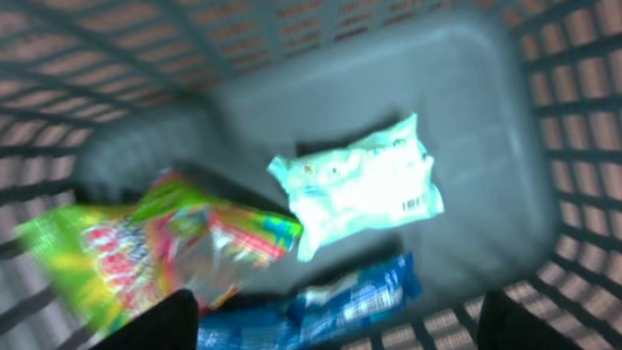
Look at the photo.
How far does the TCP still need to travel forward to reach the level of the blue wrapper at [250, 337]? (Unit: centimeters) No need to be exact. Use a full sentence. Moving straight along its axis, the tool tip reaches the level of the blue wrapper at [250, 337] after 13 cm.
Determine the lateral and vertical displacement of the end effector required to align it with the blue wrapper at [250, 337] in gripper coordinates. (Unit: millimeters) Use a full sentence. The sideways and vertical offset from the gripper's axis to the blue wrapper at [250, 337] is 65 mm to the left and 161 mm down.
